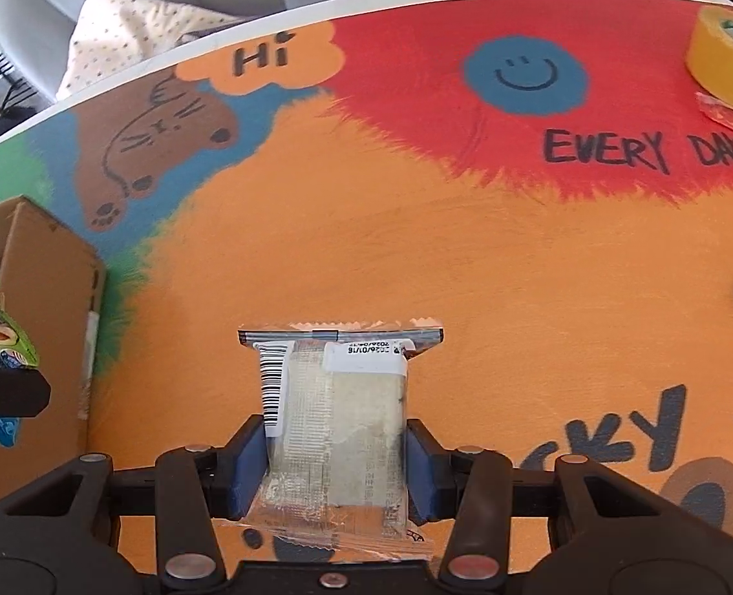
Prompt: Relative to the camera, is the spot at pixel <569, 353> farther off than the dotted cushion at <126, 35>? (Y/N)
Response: N

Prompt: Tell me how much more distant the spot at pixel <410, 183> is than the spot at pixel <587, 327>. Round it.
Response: 2 in

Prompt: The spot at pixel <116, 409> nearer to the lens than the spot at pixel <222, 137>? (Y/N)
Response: Y

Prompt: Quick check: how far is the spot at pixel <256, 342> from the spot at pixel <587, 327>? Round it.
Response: 7 in

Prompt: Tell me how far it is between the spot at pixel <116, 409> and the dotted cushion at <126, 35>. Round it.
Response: 27 in

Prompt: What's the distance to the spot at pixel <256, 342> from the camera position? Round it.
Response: 6 in

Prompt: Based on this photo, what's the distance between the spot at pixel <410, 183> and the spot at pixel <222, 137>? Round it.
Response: 6 in

